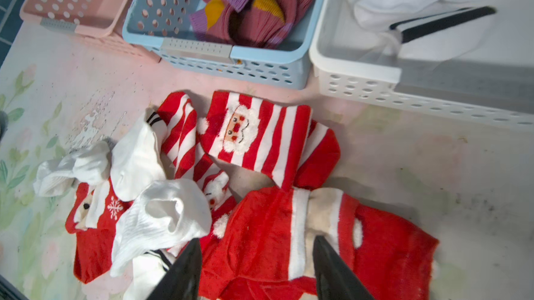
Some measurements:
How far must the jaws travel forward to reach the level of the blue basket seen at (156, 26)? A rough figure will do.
approximately 228 millimetres
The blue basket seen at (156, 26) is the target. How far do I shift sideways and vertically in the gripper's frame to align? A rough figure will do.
left 127 millimetres, up 81 millimetres
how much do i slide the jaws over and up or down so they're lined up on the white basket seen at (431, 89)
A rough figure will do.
right 118 millimetres, up 50 millimetres
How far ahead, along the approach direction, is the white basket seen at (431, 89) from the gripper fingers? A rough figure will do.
approximately 70 millimetres
